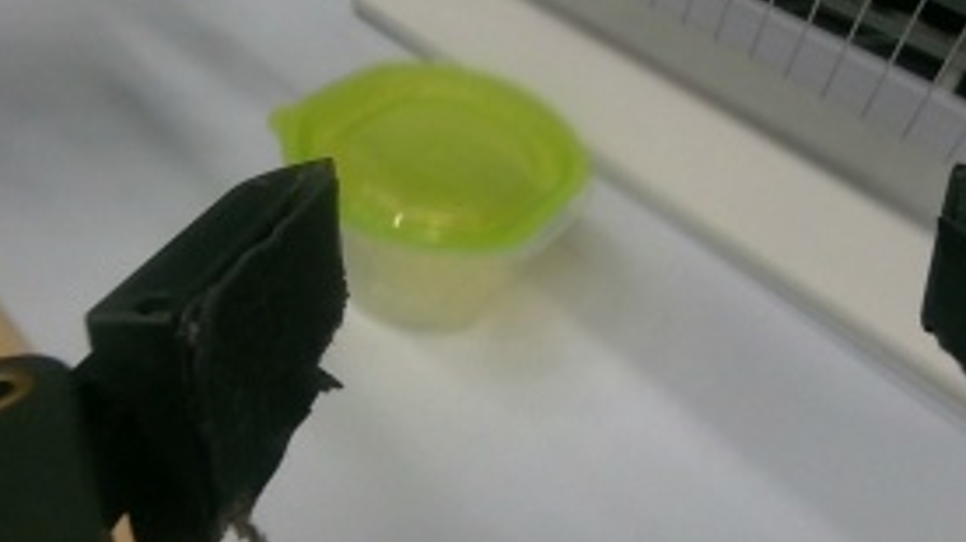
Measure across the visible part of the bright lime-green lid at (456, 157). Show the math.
Real size ≈ 10.3 cm
Edges: (288, 157), (586, 157)
Size in the image = 586 - 288 = 298 px
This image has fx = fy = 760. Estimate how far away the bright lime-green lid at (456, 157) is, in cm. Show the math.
Depth = focal length * real size / size in the image = 760 * 10.3 / 298 = 26.3 cm
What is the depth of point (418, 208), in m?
0.254
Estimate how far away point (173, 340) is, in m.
0.062
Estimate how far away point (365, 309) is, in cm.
28.6
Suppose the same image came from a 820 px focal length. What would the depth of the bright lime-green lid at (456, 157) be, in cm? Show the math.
Depth = focal length * real size / size in the image = 820 * 10.3 / 298 = 28.3 cm
